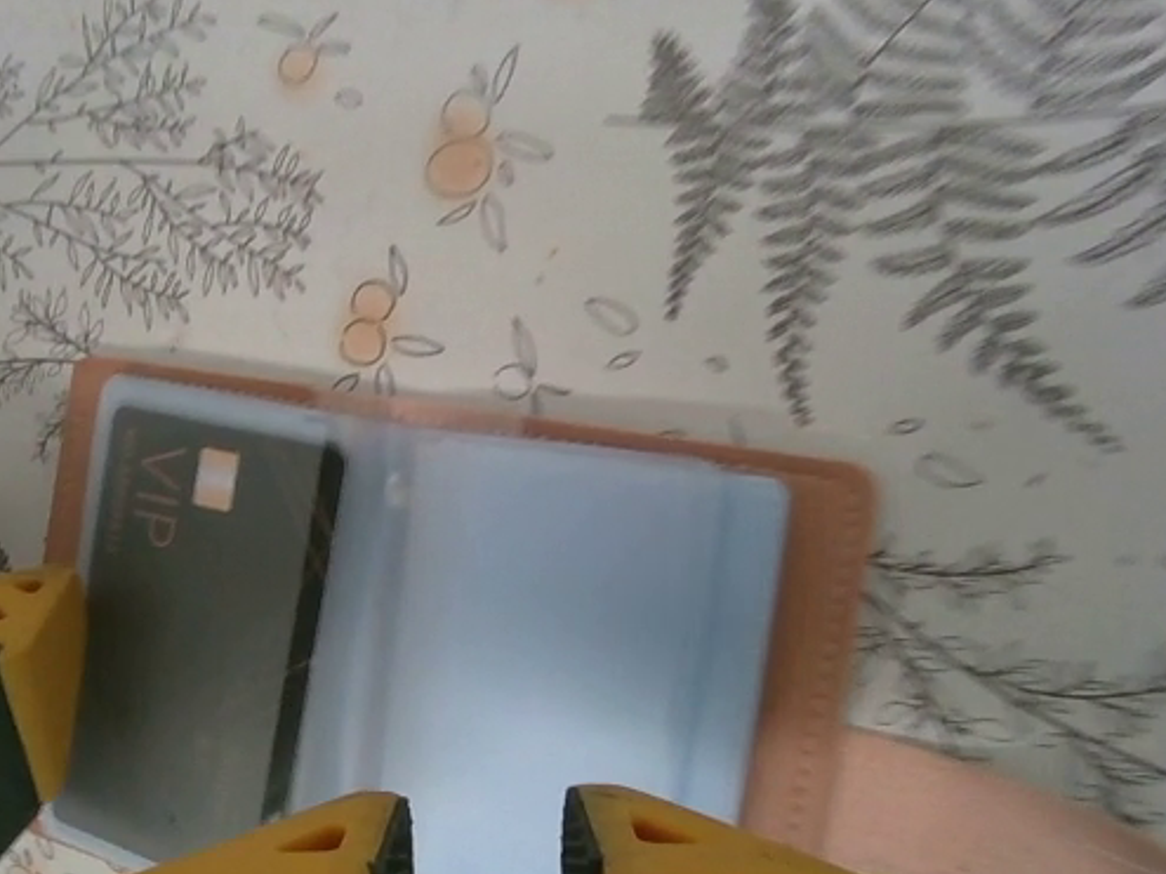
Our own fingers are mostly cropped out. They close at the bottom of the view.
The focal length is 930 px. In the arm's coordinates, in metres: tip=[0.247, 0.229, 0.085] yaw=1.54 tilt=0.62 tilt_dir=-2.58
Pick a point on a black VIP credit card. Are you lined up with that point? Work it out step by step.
Black VIP credit card: at (201, 606)
Spot straight below the gripper: (640, 711)
Offset right in the picture ≈ -0.082 m
Offset up in the picture ≈ 0.017 m
Picture right, in the arm's axes = (cos(yaw), sin(yaw)) = (cos(1.54), sin(1.54)) = (0.031, 1.000)
Picture up, in the arm's axes = (-sin(yaw), cos(yaw)) = (-1.000, 0.031)
Move = offset right × picture right + offset up × picture up = -0.082 × (0.031, 1.000) + 0.017 × (-1.000, 0.031) = (-0.020, -0.081) m
Goal = tip + move = (0.247, 0.229) + (-0.020, -0.081) = (0.227, 0.148) m
Distance to move = √((-0.020)² + (-0.081)²) = 0.083 m
Lined up (within 0.02 m)? 0.083 ≥ 0.02, so no
